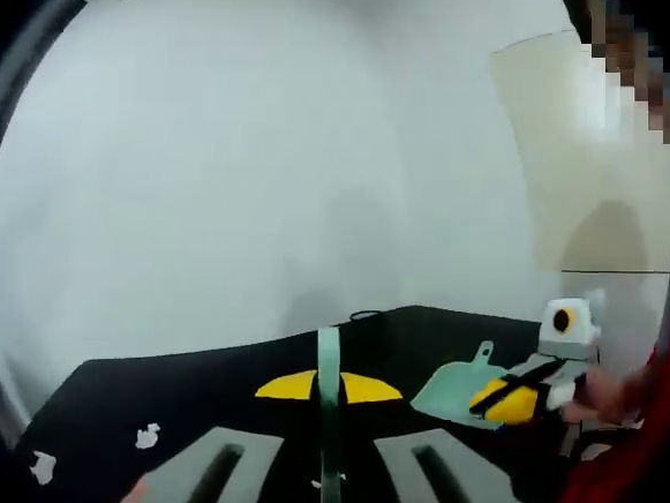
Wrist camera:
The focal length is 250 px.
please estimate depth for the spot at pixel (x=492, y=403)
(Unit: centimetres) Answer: about 15.0 cm
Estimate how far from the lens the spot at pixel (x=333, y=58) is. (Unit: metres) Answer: about 0.804 m
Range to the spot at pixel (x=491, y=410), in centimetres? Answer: about 12.9 cm
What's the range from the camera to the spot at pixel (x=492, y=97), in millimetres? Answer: about 558 mm
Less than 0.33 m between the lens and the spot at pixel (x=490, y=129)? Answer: no
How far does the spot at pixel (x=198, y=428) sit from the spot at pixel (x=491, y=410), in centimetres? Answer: about 36.2 cm
